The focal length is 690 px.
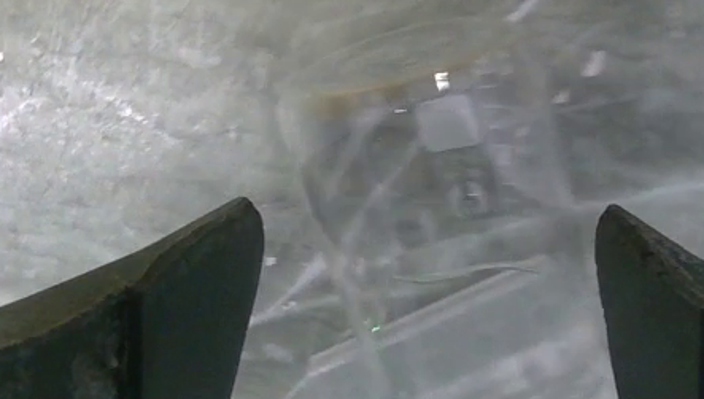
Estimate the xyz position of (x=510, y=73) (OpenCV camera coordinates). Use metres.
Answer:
(0.038, -0.030, 0.161)

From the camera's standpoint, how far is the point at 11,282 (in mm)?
189

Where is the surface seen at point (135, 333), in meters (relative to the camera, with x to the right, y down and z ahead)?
(-0.028, 0.017, 0.097)

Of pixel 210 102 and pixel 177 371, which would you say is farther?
pixel 210 102

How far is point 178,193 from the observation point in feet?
0.580

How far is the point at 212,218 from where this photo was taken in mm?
134

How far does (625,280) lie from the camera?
118 mm

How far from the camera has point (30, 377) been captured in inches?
2.98

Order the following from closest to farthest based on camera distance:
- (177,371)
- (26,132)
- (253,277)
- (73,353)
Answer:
1. (73,353)
2. (177,371)
3. (253,277)
4. (26,132)

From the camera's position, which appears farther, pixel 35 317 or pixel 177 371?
pixel 177 371

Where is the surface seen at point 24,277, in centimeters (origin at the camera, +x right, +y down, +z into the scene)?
(-8.1, 1.9, 18.9)

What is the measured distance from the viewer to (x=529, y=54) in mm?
158

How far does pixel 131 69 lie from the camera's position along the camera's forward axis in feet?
0.535

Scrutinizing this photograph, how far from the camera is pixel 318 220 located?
0.588ft

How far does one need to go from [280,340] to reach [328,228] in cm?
3.7

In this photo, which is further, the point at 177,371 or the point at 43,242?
the point at 43,242

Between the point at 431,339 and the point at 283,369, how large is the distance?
4.2 centimetres

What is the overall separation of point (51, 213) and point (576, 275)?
13.5cm

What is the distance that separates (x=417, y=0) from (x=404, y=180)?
4.5 cm

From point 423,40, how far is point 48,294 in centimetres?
9.5

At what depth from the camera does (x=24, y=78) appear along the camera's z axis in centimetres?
16.5

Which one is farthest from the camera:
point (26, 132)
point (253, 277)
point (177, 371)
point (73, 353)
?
point (26, 132)

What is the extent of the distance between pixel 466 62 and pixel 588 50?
0.030m
